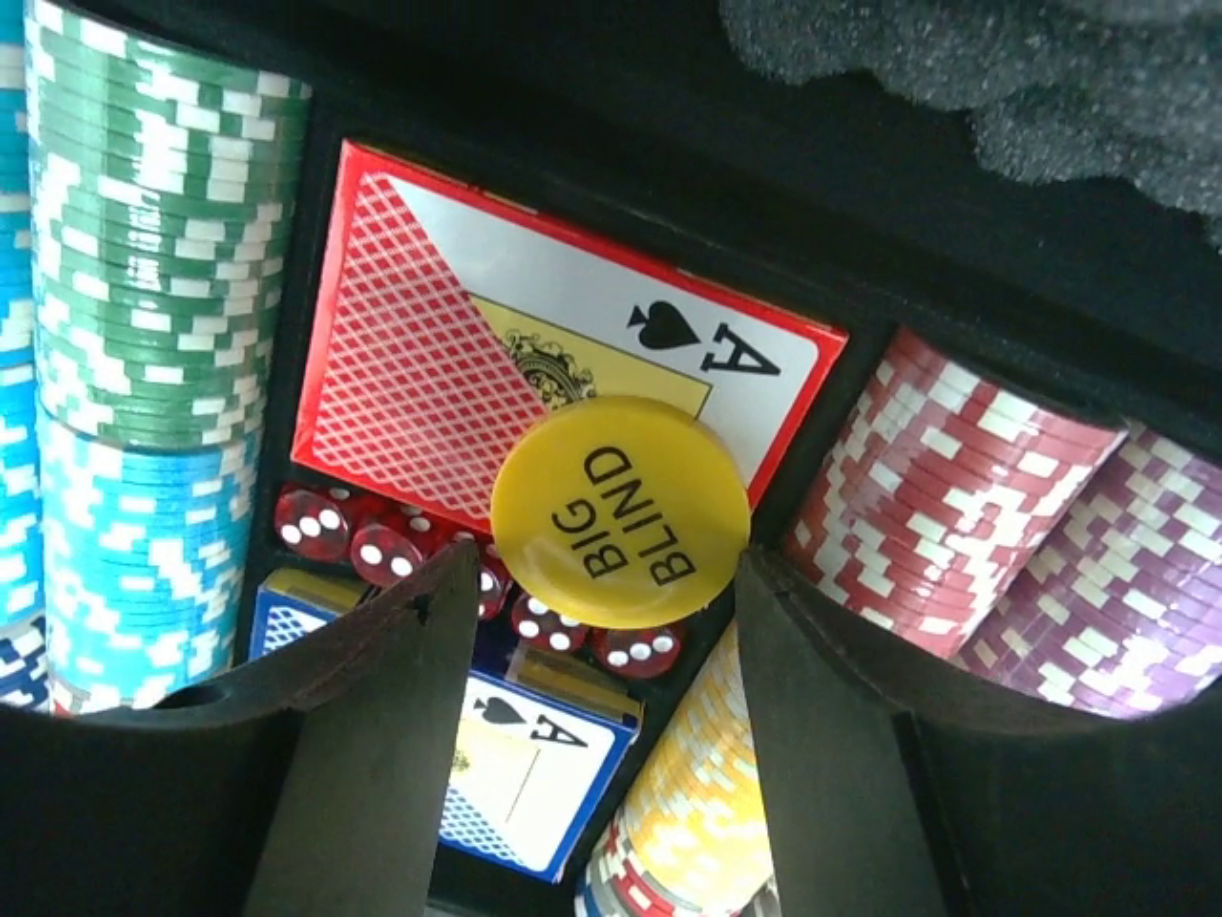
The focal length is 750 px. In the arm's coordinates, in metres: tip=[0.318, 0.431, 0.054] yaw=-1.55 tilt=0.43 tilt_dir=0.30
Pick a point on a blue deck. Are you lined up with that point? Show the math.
Blue deck: at (514, 774)
Going straight down, the gripper lands at: (604, 565)
Error right in the image ≈ -0.022 m
Error up in the image ≈ -0.064 m
Image right, in the arm's axes = (cos(yaw), sin(yaw)) = (cos(-1.55), sin(-1.55)) = (0.021, -1.000)
Image up, in the arm's axes = (-sin(yaw), cos(yaw)) = (1.000, 0.021)
Move = error right * image right + error up * image up = -0.022 * (0.021, -1.000) + (-0.064) * (1.000, 0.021) = (-0.064, 0.021) m
Target = tip + move = (0.318, 0.431) + (-0.064, 0.021) = (0.254, 0.452) m
Length of the move = sqrt((-0.064)^2 + 0.021^2) = 0.067 m
Lined up (within 0.02 m)? 0.067 >= 0.02, so no
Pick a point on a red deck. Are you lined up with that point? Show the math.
Red deck: at (440, 363)
Going straight down, the gripper lands at: (604, 565)
Error right in the image ≈ -0.031 m
Error up in the image ≈ 0.040 m
Image right, in the arm's axes = (cos(yaw), sin(yaw)) = (cos(-1.55), sin(-1.55)) = (0.021, -1.000)
Image up, in the arm's axes = (-sin(yaw), cos(yaw)) = (1.000, 0.021)
Move = error right * image right + error up * image up = -0.031 * (0.021, -1.000) + 0.040 * (1.000, 0.021) = (0.039, 0.032) m
Target = tip + move = (0.318, 0.431) + (0.039, 0.032) = (0.357, 0.463) m
Length of the move = sqrt(0.039^2 + 0.032^2) = 0.050 m
Lined up (within 0.02 m)? 0.050 >= 0.02, so no
